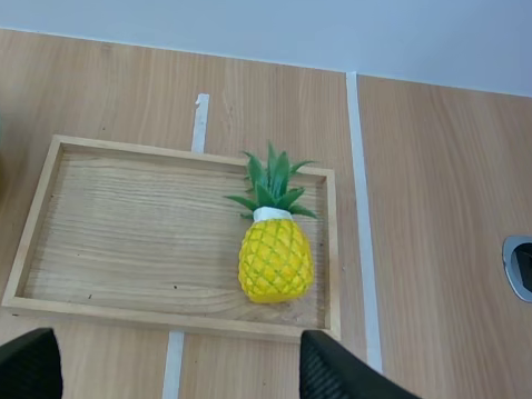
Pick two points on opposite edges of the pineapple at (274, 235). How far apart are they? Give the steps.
Physical span ≈ 11.2 cm
Edge pixels: (266, 166), (282, 300)
Apparent span = √((282 - 266)² + (300 - 166)²) = 135 px
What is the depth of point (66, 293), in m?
0.344
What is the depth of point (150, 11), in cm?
43.6
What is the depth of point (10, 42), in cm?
45.8
